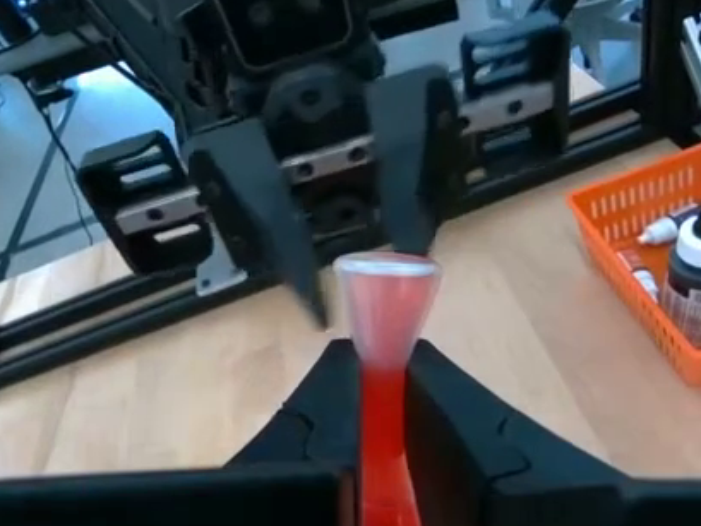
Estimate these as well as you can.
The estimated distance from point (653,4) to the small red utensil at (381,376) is forty-five centimetres.
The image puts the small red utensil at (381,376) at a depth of nine centimetres.
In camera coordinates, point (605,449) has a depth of thirty-three centimetres.
